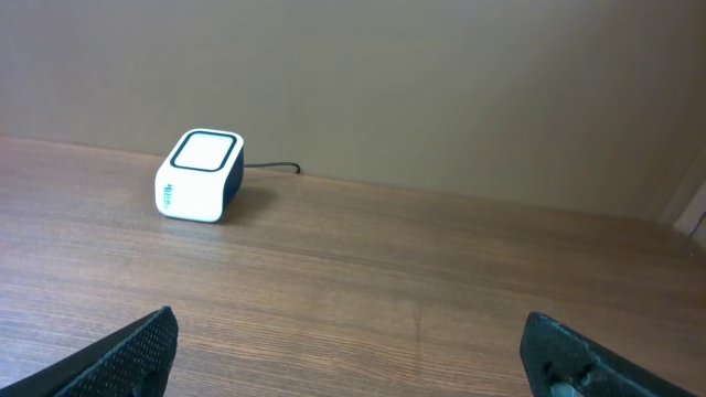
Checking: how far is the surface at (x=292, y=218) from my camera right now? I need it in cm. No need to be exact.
From the lens, the surface at (x=292, y=218) is about 50 cm away.
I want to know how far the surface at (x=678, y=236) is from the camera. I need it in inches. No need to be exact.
The estimated depth of the surface at (x=678, y=236) from the camera is 23 in.
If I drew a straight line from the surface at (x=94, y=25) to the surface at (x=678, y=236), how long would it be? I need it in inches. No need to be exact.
The distance separating the surface at (x=94, y=25) and the surface at (x=678, y=236) is roughly 39 in.
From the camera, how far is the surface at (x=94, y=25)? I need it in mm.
From the viewpoint of this photo, the surface at (x=94, y=25) is 549 mm away.
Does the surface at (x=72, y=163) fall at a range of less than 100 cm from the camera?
yep
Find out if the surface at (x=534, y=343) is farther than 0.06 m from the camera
yep
